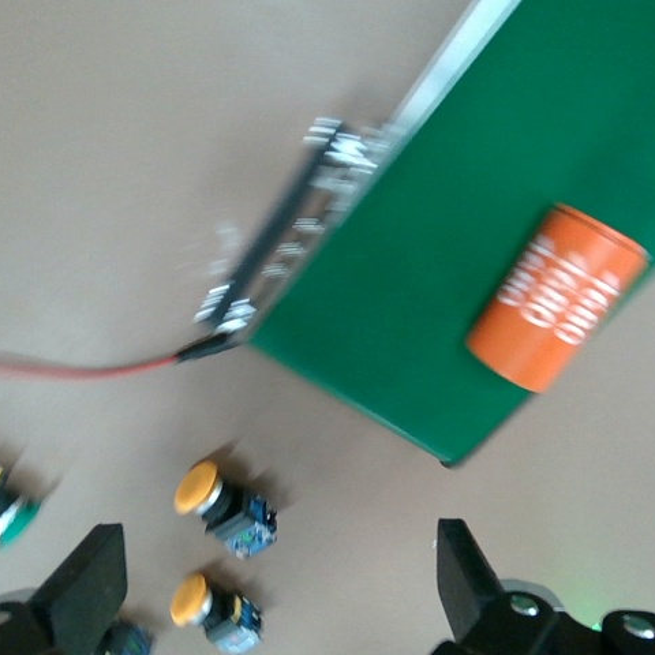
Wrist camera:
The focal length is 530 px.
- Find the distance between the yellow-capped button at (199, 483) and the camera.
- about 38.3cm
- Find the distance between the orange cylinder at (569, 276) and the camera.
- about 25.1cm
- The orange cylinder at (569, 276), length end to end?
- about 8.6cm
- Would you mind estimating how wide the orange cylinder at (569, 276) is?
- about 5.0cm
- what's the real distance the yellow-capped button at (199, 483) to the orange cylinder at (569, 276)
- about 28.0cm
